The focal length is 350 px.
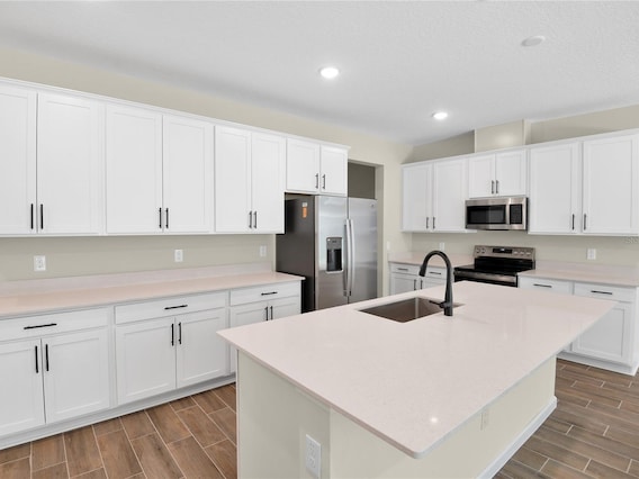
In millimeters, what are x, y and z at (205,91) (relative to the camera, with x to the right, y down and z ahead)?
(-1112, -1436, 3378)

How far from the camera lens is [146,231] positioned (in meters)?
2.85

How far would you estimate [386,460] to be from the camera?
141cm

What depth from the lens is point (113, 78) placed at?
2.95 metres

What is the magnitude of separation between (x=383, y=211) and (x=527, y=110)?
214 centimetres

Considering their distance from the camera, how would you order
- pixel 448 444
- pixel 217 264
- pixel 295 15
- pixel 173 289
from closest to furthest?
pixel 448 444, pixel 295 15, pixel 173 289, pixel 217 264

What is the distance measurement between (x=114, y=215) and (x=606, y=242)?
487 centimetres

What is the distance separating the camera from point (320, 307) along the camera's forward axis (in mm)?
3667

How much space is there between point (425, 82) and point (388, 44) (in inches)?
32.6

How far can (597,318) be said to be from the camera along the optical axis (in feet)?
6.61

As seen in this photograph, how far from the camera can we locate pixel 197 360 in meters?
2.91

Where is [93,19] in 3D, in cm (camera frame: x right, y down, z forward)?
(-144, -140, 219)

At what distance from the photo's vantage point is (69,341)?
7.60 ft

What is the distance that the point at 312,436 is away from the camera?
128cm

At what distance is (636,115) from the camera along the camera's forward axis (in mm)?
3810

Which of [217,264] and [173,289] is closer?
[173,289]

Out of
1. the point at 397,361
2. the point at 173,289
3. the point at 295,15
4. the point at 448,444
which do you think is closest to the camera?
the point at 397,361

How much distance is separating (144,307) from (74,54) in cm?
200

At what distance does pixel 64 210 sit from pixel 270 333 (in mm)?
1892

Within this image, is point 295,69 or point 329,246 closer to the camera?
point 295,69

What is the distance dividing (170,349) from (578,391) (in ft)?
11.4

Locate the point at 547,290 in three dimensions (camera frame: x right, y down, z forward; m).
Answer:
(2.41, 0.54, 3.84)

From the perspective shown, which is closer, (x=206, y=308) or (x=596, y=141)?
(x=206, y=308)
